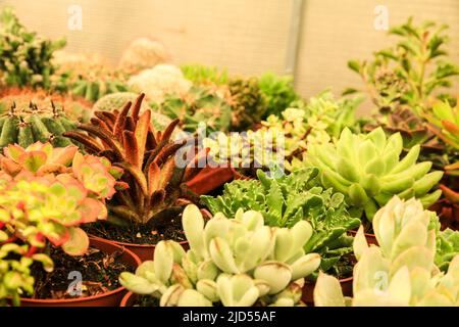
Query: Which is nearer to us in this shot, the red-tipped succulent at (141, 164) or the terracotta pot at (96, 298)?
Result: The terracotta pot is closer.
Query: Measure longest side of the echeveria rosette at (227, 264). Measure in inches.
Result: My estimate is 4.0 in.
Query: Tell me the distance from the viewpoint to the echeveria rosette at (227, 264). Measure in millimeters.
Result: 445 mm, roughly.
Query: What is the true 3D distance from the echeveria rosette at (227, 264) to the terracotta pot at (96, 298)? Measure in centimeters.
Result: 7.6 cm or so.
